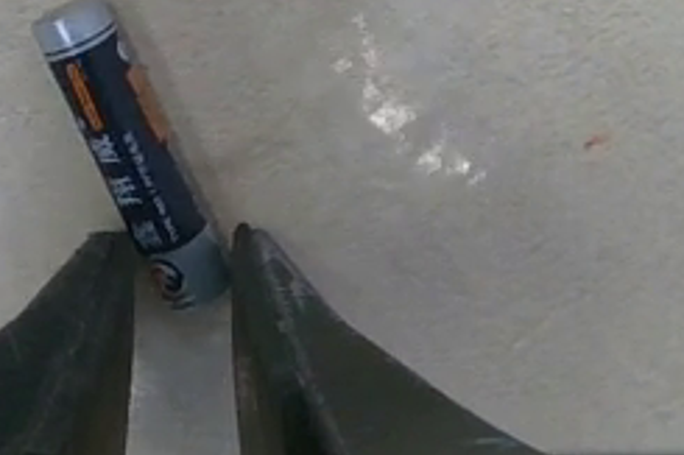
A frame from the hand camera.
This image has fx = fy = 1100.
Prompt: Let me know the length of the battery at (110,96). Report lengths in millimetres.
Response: around 44 millimeters

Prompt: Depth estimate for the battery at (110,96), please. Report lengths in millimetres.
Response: around 139 millimeters

